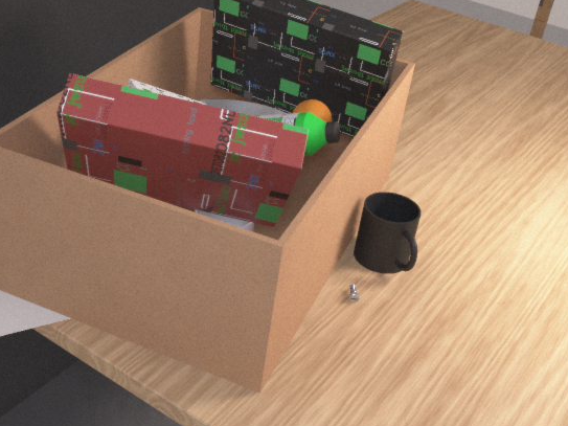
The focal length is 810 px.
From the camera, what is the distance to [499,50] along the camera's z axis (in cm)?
207.7

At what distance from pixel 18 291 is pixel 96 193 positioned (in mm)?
232

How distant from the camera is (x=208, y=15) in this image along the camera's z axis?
143.4 cm

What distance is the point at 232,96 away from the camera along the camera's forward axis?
149.7cm

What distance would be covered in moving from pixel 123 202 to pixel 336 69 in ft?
1.570

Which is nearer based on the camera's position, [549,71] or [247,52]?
[247,52]

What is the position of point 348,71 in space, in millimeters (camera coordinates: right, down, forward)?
(100, -218, 1252)

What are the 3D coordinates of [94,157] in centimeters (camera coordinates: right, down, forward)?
(-24.2, -7.1, 102.6)

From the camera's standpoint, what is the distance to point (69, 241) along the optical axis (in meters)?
0.983

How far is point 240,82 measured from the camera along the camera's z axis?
1.361 meters

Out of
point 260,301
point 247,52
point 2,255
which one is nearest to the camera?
point 260,301

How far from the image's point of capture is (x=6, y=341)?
1939 mm

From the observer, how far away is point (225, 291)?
927 mm

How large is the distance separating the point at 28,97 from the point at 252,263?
38.51 inches

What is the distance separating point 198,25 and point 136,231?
62.1cm

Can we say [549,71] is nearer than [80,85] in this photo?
No

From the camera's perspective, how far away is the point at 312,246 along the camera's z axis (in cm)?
101.2
